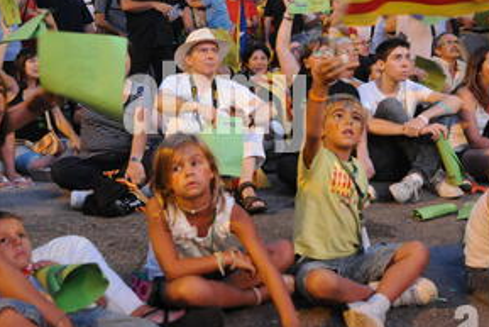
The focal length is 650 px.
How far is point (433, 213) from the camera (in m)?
4.262
